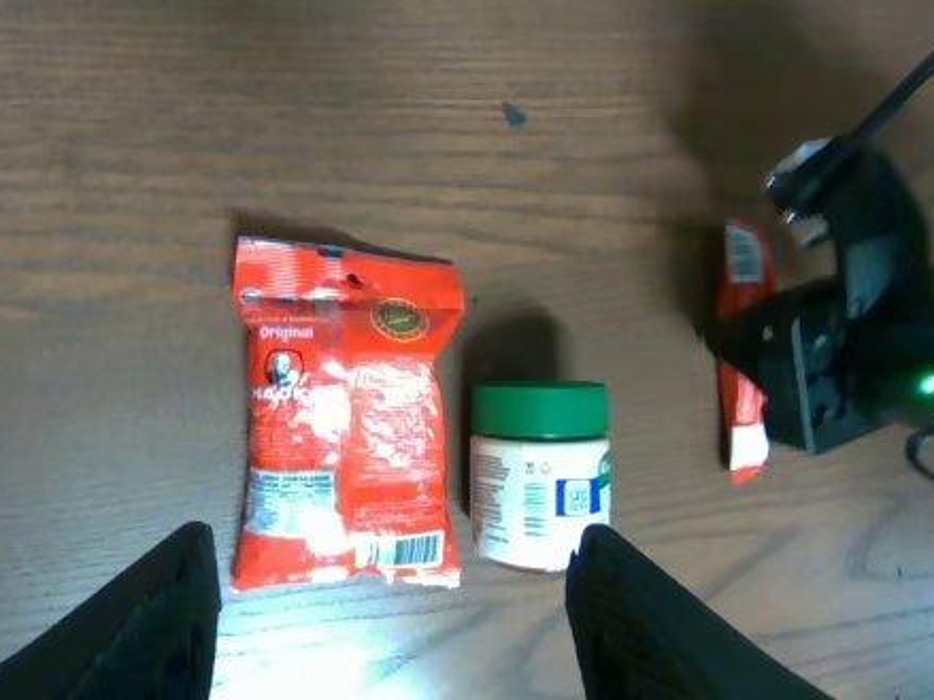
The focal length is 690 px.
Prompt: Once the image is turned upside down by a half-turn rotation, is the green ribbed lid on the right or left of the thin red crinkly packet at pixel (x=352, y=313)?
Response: Left

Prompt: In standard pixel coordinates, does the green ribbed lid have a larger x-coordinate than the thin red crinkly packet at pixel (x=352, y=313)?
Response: Yes

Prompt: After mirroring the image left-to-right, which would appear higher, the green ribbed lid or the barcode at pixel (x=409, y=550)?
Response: The green ribbed lid

